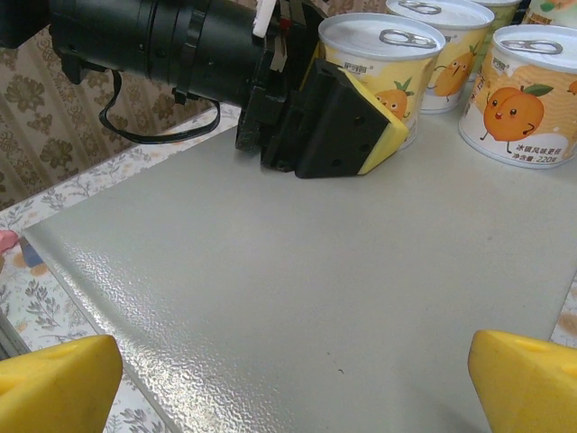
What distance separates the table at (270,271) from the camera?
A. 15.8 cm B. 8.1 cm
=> A
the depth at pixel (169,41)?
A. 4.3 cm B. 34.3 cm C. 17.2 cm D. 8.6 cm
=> C
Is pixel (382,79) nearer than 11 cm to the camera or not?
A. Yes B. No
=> B
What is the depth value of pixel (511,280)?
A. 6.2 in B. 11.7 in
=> A
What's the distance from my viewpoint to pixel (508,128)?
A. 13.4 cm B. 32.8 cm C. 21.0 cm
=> C
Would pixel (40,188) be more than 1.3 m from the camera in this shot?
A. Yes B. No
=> B
